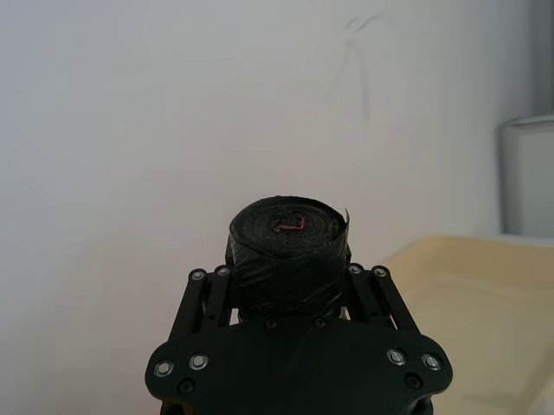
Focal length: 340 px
Where along the depth axis is the surface at (62, 343), counting from the camera? Tell me briefly. Somewhere near 27.8cm.
what is distance of the surface at (177, 188) to the camera
Tell me briefly. Around 33.8cm.
Which is nearer to us in this shot, the surface at (217, 106) or the surface at (354, 299)? Tell me briefly. The surface at (354, 299), it seems.
What is the true 3D distance from the surface at (467, 62) to the surface at (58, 388)? Answer in a sentence. I get 81.5cm.
Give an estimate of the distance between the surface at (217, 106) and the surface at (62, 343). Tell me briefly. Around 25.5cm.
